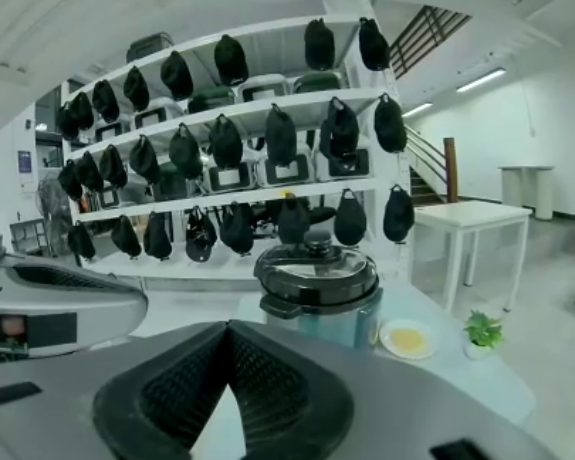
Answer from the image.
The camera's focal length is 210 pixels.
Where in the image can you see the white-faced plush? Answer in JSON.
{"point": null}
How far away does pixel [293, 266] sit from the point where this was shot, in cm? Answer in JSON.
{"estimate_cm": 42.2}
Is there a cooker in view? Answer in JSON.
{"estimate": true}
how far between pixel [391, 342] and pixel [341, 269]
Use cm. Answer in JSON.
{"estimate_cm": 27.6}
